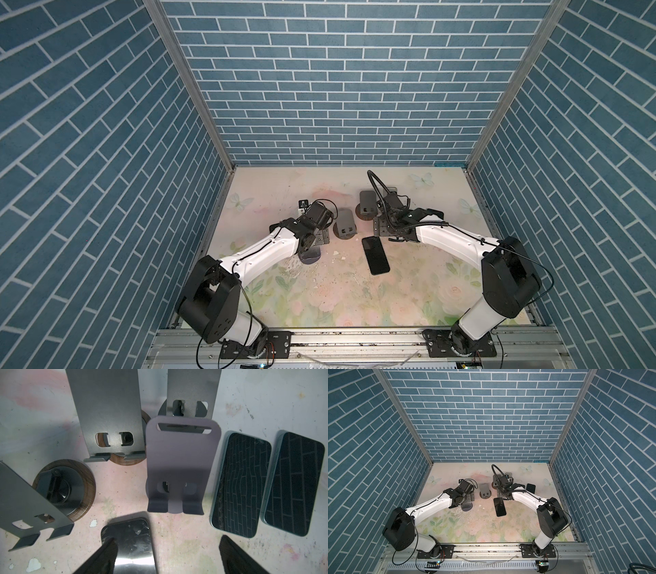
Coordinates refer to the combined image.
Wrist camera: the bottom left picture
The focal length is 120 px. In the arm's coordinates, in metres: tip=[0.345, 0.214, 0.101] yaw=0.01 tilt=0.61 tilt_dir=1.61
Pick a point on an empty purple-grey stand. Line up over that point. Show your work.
Empty purple-grey stand: pixel (179, 461)
Going straight down, the gripper lands at: (166, 519)
Gap right in the picture ≈ 0.012 m
Gap up in the picture ≈ 0.063 m
Picture right, in the arm's axes = (cos(yaw), sin(yaw)) = (cos(0.01), sin(0.01)) = (1.000, 0.010)
Picture up, in the arm's axes = (-sin(yaw), cos(yaw)) = (-0.010, 1.000)
Move = gap right * picture right + gap up * picture up = 0.012 * (1.000, 0.010) + 0.063 * (-0.010, 1.000) = (0.011, 0.063) m
Target = tip + move = (0.345, 0.214) + (0.011, 0.063) = (0.356, 0.277) m
Distance to move = sqrt(0.011^2 + 0.063^2) = 0.064 m
Lined up already (within 0.02 m)? 0.064 >= 0.02, so no
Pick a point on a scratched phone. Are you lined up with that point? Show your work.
Scratched phone: pixel (131, 539)
Going straight down, the gripper lands at: (166, 519)
Gap right in the picture ≈ -0.051 m
Gap up in the picture ≈ -0.025 m
Picture right, in the arm's axes = (cos(yaw), sin(yaw)) = (cos(0.01), sin(0.01)) = (1.000, 0.010)
Picture up, in the arm's axes = (-sin(yaw), cos(yaw)) = (-0.010, 1.000)
Move = gap right * picture right + gap up * picture up = -0.051 * (1.000, 0.010) + (-0.025) * (-0.010, 1.000) = (-0.051, -0.026) m
Target = tip + move = (0.345, 0.214) + (-0.051, -0.026) = (0.294, 0.188) m
Distance to move = sqrt((-0.051)^2 + (-0.026)^2) = 0.057 m
Lined up (within 0.02 m)? 0.057 >= 0.02, so no
